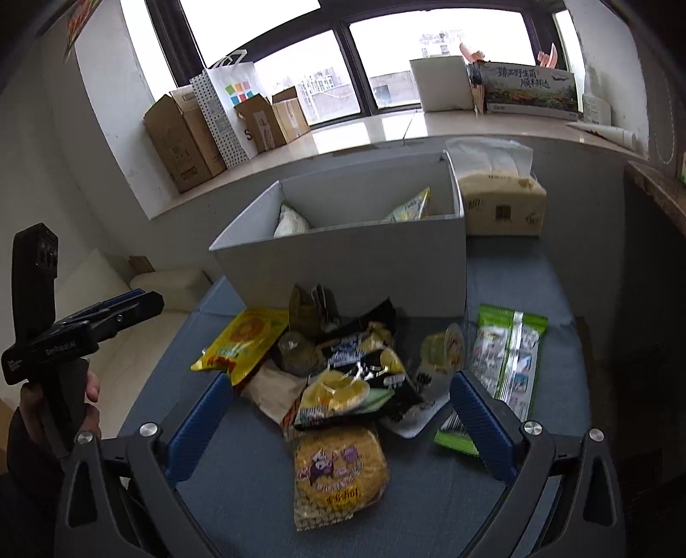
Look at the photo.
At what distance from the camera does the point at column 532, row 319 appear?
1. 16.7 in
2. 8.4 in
2. 8.4 in
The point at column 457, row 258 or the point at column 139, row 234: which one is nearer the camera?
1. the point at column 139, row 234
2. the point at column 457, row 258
2. the point at column 457, row 258
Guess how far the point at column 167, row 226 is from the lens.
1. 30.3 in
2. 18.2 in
1. 30.3 in
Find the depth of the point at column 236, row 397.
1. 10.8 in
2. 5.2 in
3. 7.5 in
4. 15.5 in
1. 10.8 in
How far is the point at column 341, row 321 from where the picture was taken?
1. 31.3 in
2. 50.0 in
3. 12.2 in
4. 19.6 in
3. 12.2 in
